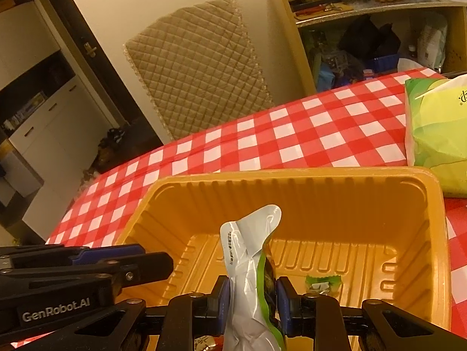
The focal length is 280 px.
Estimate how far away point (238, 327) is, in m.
0.12
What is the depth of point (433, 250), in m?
0.14
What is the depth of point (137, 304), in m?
0.09
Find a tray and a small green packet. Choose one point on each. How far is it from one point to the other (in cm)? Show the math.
Tray: at (291, 175), depth ≈ 22.2 cm
Small green packet: at (323, 282), depth ≈ 20.7 cm
Gap in the image plane ≈ 8.6 cm
Depth gap = 22.2 - 20.7 = 1.5 cm
Distance = √(gap in the image plane² + depth gap²) = √(8.6² + 1.5²) = 8.7 cm
